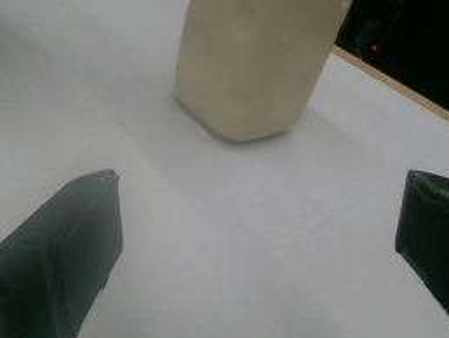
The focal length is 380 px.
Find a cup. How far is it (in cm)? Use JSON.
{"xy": [256, 51], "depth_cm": 21.5}
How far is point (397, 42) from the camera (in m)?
1.758
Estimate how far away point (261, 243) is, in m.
0.200
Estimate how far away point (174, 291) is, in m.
0.165
